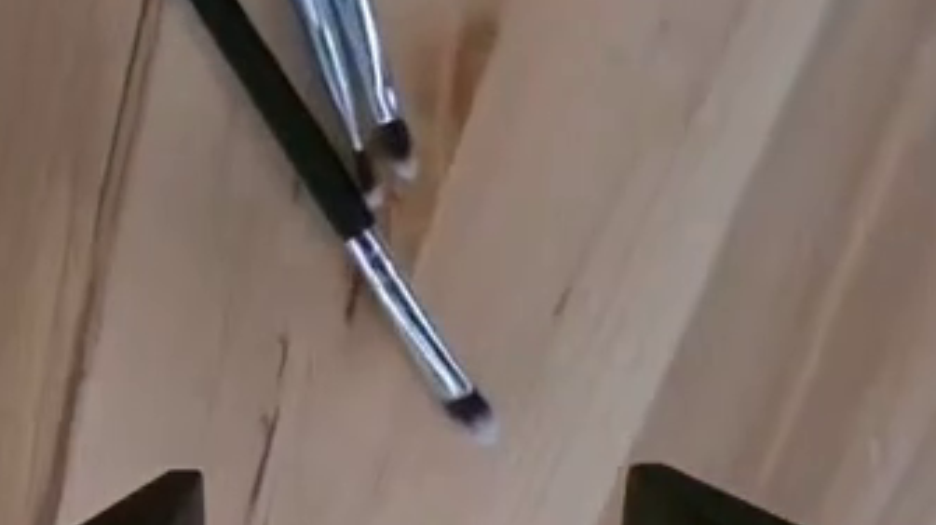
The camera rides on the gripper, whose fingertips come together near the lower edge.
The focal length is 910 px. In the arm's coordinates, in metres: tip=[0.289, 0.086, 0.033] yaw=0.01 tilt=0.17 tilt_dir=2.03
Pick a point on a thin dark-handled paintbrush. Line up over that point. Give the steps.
Thin dark-handled paintbrush: at (255, 65)
Where the gripper would land: (429, 408)
Offset right in the picture ≈ -0.026 m
Offset up in the picture ≈ 0.054 m
Picture right, in the arm's axes = (cos(yaw), sin(yaw)) = (cos(0.01), sin(0.01)) = (1.000, 0.010)
Picture up, in the arm's axes = (-sin(yaw), cos(yaw)) = (-0.010, 1.000)
Move = offset right × picture right + offset up × picture up = -0.026 × (1.000, 0.010) + 0.054 × (-0.010, 1.000) = (-0.027, 0.054) m
Goal = tip + move = (0.289, 0.086) + (-0.027, 0.054) = (0.262, 0.140) m
Length of the move = √((-0.027)² + 0.054²) = 0.060 m
Lined up already (within 0.02 m)? 0.060 ≥ 0.02, so no
